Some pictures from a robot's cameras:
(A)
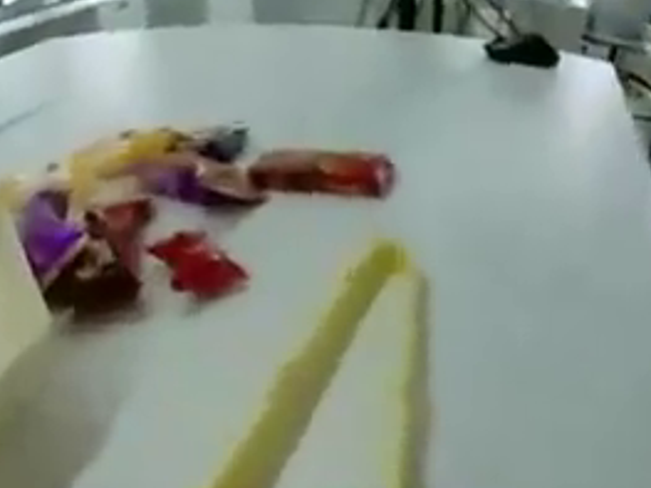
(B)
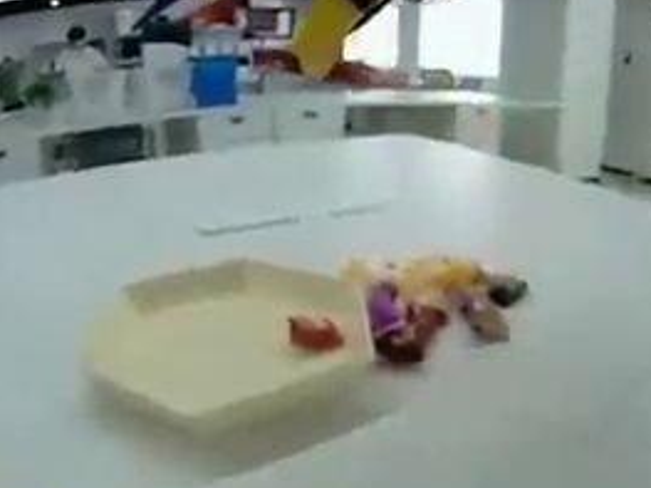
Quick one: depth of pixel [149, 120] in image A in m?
0.40 m
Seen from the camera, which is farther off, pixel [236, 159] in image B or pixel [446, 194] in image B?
Pixel [236, 159] in image B
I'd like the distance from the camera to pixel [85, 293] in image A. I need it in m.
0.19 m
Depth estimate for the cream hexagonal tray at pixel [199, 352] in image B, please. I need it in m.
0.36 m
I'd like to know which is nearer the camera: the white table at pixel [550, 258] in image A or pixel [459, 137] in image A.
The white table at pixel [550, 258] in image A
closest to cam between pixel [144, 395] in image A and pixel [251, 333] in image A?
Pixel [144, 395] in image A
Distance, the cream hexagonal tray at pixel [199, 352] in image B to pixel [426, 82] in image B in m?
4.70 m
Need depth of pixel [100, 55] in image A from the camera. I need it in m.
0.73 m
